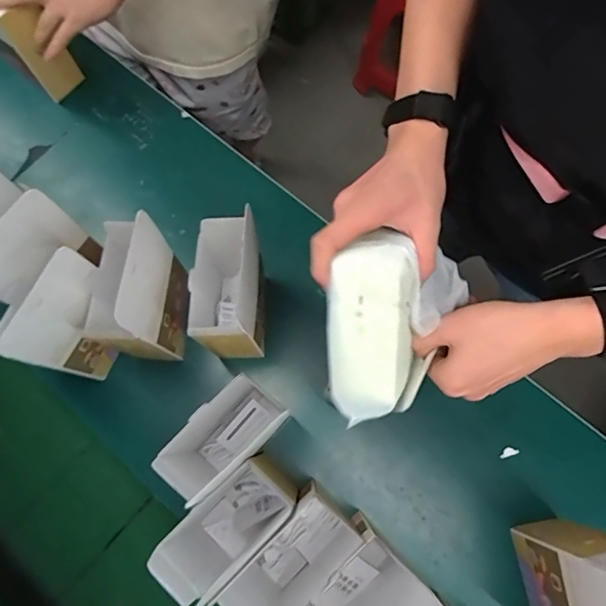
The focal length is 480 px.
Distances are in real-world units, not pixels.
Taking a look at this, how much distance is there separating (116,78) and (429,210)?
0.671 meters

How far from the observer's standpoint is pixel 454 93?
0.408 metres

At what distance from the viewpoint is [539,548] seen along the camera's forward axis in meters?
0.523

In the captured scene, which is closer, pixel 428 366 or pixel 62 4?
pixel 428 366

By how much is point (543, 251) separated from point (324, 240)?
25.7 centimetres

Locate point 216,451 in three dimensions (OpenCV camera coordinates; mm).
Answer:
(-111, 190, 607)

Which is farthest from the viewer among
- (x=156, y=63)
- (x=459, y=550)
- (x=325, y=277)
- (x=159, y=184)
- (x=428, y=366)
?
(x=156, y=63)

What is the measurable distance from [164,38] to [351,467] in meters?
0.725

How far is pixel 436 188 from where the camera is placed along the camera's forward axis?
41.2 centimetres

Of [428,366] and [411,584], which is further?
[411,584]

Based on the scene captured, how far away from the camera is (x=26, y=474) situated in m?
0.625

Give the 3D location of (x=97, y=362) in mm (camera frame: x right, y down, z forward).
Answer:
(-267, 78, 617)

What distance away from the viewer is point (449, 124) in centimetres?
41.5

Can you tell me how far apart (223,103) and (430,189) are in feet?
2.208

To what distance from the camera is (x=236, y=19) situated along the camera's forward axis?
2.512ft

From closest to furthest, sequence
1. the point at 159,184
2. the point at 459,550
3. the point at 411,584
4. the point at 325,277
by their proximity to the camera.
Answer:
the point at 325,277 < the point at 411,584 < the point at 459,550 < the point at 159,184

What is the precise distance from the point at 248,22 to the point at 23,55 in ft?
1.124

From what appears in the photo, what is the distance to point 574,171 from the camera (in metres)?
0.371

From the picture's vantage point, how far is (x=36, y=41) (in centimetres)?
66.4

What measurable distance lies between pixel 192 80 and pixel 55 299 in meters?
0.572

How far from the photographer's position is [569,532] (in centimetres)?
51.8

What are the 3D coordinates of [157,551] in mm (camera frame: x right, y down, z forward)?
(-138, 235, 449)
